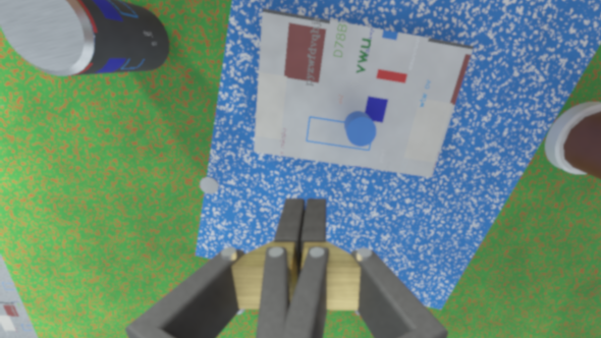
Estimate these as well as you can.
Along the gripper's pointing direction, the cylinder at (360, 128) lies ahead of the fingertips by 18 cm.
Depth-wise, along the approach, the can at (83, 34) lies in front of the fingers by 12 cm.
Counting only the direction the gripper points, the book is ahead of the jaw tips by 22 cm.
Measured in the wrist cam image, the book's vertical distance from the end effector's aim line is 4 cm up.
